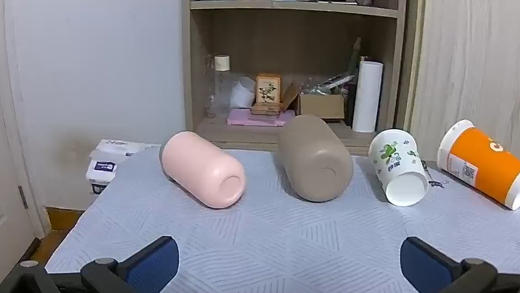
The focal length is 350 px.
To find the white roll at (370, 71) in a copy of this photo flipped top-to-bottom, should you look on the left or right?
Right.
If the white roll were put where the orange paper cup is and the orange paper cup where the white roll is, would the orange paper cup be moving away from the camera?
Yes.
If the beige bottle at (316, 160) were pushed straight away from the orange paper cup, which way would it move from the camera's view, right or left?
Left.
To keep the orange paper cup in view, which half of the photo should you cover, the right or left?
Left.
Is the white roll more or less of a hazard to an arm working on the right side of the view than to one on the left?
More.
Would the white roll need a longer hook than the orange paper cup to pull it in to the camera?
Yes.
